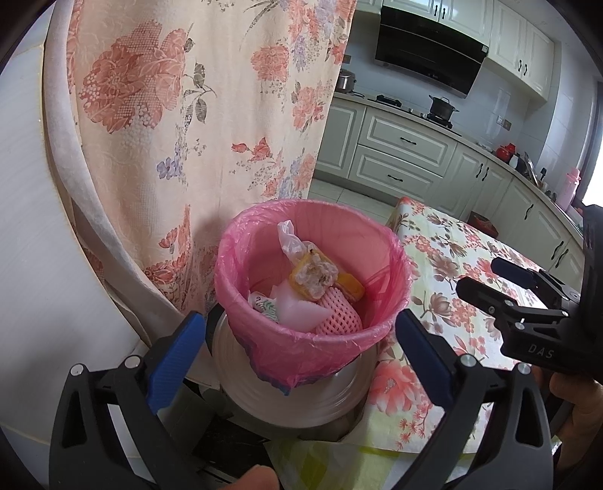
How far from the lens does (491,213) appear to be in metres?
1.443

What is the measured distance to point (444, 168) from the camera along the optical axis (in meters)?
1.452

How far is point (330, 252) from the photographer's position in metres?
0.407

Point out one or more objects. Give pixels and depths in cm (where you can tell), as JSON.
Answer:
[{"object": "pot", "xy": [443, 107], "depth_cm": 134.4}, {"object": "crumpled yellow wrapper", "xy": [315, 273], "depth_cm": 33.9}, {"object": "white wall", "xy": [38, 264]}, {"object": "pink foam net", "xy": [337, 309]}, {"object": "pink bag", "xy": [302, 339], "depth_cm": 18.3}, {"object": "flowered curtain", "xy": [196, 113], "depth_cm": 21.5}]

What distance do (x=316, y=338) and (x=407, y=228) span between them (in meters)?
0.392

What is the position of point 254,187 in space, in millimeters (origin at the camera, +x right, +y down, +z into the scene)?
(-83, -110, 410)

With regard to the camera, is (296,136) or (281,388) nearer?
(281,388)

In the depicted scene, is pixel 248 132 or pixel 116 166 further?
pixel 248 132

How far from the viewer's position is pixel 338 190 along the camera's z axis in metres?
1.884

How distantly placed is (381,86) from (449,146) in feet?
2.825

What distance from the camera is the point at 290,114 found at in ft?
1.396

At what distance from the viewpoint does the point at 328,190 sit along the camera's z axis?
1.846 m

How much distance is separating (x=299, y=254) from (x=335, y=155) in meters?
1.627

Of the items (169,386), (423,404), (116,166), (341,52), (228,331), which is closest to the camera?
(169,386)

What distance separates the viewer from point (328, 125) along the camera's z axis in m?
1.628

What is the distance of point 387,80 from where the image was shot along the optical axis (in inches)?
62.63

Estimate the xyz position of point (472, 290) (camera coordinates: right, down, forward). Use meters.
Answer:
(0.127, 0.031, 0.135)

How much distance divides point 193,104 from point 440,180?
1827 millimetres
